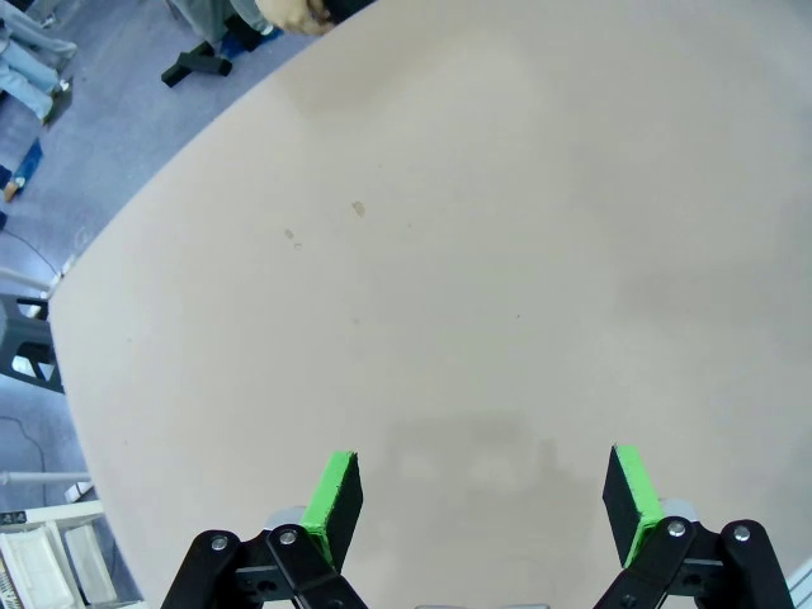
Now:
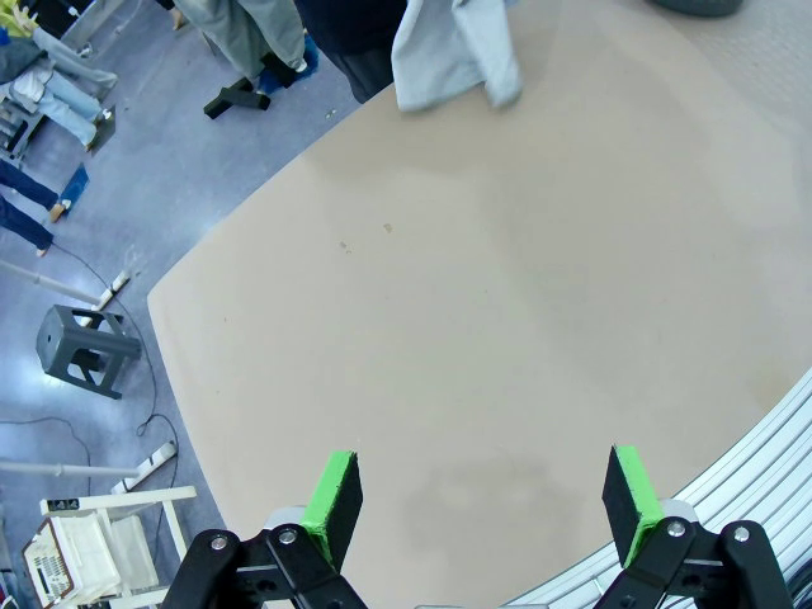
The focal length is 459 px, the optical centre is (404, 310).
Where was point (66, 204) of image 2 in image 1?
[20, 182]
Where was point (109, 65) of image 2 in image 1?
[70, 34]
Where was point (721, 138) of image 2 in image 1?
out of view
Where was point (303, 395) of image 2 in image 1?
[234, 463]
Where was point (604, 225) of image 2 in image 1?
[696, 218]
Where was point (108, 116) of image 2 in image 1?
[65, 87]
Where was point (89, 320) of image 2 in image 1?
[39, 309]
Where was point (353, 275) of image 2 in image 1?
[304, 283]
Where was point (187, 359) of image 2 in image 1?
[89, 392]
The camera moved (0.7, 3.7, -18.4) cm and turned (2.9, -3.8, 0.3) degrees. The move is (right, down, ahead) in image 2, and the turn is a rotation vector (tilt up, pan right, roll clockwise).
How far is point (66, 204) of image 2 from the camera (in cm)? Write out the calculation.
In image 1: (20, 182)
Lens distortion: too large to triangulate
Depth by eye ≈ 247.7 cm
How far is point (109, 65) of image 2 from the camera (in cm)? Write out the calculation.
In image 1: (70, 34)
Lens distortion: too large to triangulate
Depth by eye ≈ 295.6 cm
